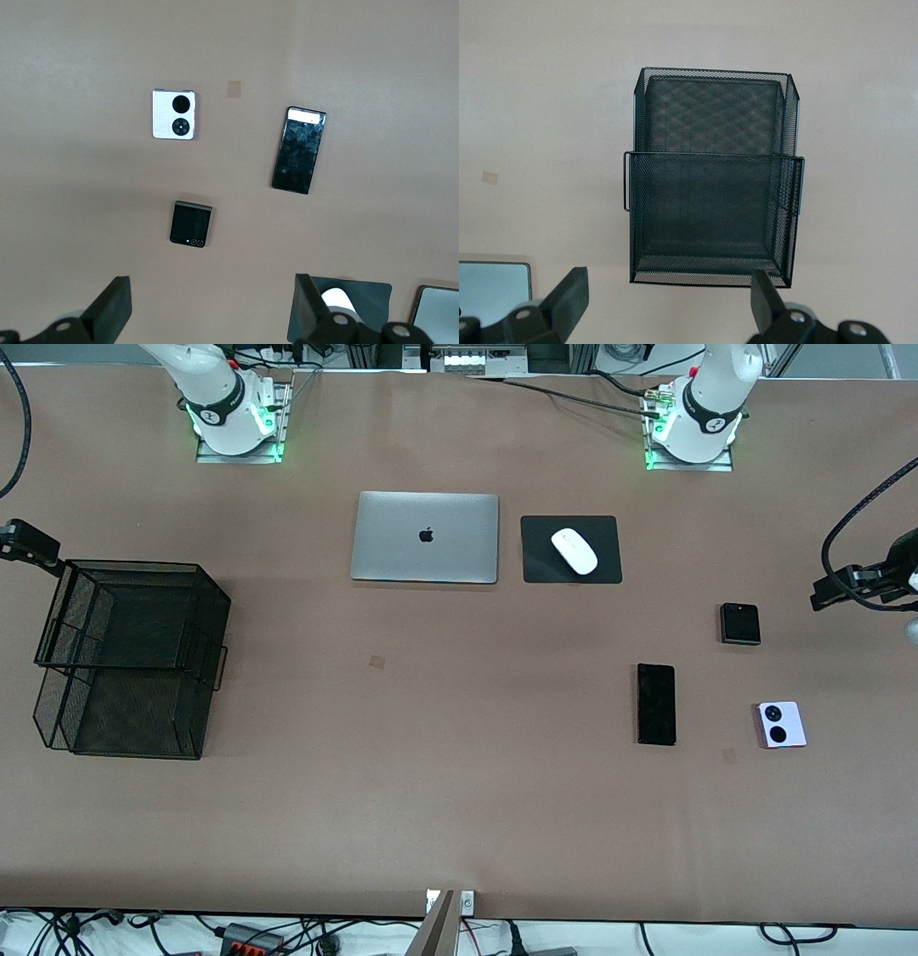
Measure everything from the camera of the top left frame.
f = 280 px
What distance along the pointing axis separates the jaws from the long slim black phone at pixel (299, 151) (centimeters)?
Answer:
about 36.8cm
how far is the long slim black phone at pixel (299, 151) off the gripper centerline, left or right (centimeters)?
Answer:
13.7cm right
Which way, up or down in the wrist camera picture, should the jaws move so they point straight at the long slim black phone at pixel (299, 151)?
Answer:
up
